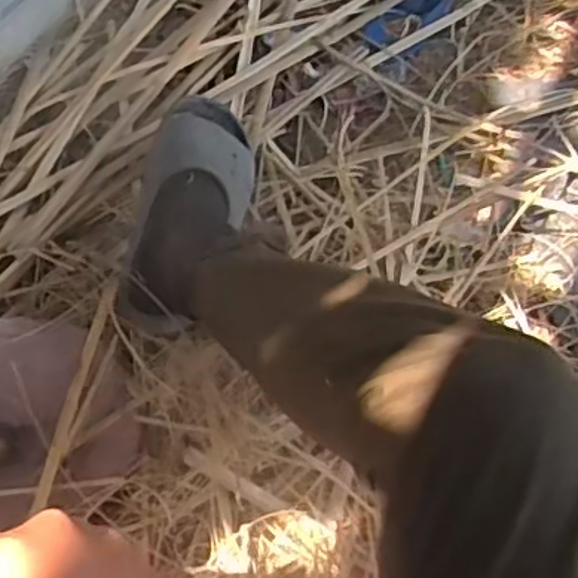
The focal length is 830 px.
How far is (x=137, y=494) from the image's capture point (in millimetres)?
751

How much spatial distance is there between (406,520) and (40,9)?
829mm

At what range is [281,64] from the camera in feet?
3.499

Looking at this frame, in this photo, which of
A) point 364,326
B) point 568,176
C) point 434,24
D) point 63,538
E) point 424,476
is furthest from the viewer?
point 434,24

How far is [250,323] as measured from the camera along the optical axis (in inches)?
27.25

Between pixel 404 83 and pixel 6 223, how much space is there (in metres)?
0.543

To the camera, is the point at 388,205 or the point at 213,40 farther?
the point at 213,40

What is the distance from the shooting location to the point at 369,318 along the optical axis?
0.611 metres

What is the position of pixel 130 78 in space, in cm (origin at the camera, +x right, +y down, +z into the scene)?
(-20.4, -27.1, 103.7)

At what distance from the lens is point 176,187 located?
2.716ft

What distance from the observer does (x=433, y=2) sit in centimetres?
114.6

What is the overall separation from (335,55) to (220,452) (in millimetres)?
569

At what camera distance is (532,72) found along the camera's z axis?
3.547 ft

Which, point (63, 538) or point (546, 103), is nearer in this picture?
point (63, 538)

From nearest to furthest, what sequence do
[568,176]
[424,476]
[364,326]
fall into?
[424,476], [364,326], [568,176]

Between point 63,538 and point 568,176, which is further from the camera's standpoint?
point 568,176

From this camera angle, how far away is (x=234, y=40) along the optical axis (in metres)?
1.077

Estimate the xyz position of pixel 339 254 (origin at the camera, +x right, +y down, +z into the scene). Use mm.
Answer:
(56, -39, 922)

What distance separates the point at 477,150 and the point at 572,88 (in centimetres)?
15.7

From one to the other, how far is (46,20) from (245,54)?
0.269m

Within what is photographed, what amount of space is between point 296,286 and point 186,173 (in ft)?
0.747

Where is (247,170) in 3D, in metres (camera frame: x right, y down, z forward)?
(-0.046, -0.133, 0.917)

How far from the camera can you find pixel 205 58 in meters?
1.078
